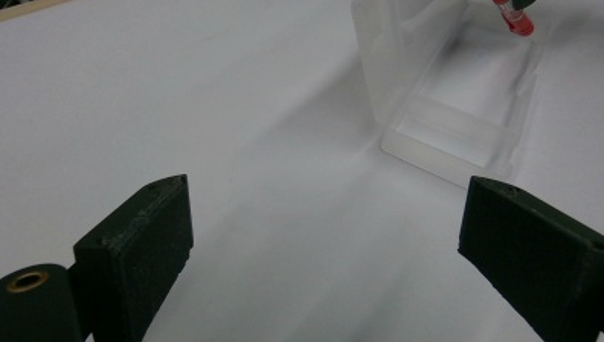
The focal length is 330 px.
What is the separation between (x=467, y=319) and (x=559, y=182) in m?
0.116

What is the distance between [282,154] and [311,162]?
0.75 inches

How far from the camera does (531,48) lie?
0.303 meters

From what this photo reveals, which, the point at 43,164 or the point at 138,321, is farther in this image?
the point at 43,164

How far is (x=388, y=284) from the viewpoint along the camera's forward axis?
16.0 centimetres

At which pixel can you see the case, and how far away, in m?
(452,101), 0.251 m

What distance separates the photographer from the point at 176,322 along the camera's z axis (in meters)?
0.146

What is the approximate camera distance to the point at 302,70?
0.267 m

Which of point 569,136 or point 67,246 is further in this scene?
point 569,136

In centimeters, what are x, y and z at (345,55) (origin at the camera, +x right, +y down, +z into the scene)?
(3.7, -9.9, 28.3)

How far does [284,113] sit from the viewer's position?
23.5cm

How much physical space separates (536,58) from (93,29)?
0.398m

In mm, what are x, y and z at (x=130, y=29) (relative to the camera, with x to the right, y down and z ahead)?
(-157, -129, 299)

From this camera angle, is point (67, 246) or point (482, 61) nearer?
point (67, 246)

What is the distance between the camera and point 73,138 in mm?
213

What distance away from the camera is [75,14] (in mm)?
314

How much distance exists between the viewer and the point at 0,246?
6.50 inches

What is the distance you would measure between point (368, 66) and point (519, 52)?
0.203 meters
